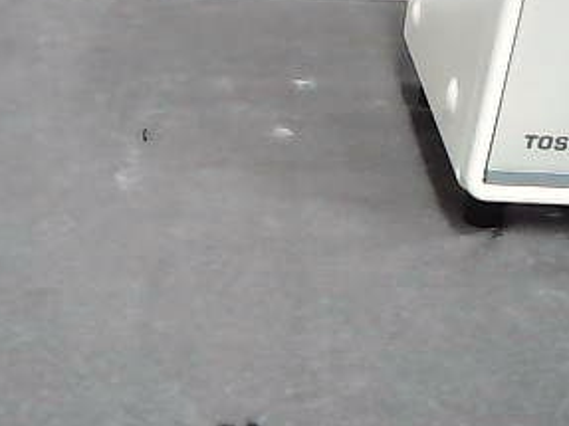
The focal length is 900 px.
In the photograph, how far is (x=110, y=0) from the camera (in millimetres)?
677

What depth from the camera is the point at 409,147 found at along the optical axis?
1.623 ft

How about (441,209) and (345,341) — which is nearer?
(345,341)

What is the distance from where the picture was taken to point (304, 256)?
0.39m

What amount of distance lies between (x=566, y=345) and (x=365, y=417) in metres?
0.09

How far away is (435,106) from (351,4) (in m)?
0.27

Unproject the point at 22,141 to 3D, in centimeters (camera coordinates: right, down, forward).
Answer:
(-13.6, -3.7, 46.6)

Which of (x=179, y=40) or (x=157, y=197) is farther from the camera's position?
(x=179, y=40)

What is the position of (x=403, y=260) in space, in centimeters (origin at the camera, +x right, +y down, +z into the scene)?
(5.2, 2.1, 39.5)

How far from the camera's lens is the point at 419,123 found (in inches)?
20.56

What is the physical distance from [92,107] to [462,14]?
0.21 m

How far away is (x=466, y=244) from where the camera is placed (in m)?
0.41

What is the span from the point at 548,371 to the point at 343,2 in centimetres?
43.6

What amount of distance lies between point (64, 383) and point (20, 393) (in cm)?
1.5

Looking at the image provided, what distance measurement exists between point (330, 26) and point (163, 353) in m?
0.39

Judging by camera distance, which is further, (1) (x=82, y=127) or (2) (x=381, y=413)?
(1) (x=82, y=127)

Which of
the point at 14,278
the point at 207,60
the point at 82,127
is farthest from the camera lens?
the point at 207,60

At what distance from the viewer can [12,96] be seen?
515 millimetres

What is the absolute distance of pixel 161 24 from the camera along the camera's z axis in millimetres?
640

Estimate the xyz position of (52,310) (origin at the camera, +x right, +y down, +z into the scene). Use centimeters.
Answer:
(-9.0, 3.8, 34.2)

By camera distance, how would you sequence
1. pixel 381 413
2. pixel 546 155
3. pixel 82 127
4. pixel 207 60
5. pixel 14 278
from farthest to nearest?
pixel 207 60 > pixel 82 127 > pixel 546 155 > pixel 14 278 > pixel 381 413

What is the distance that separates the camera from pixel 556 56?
0.37 meters

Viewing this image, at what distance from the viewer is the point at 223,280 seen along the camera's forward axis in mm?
370
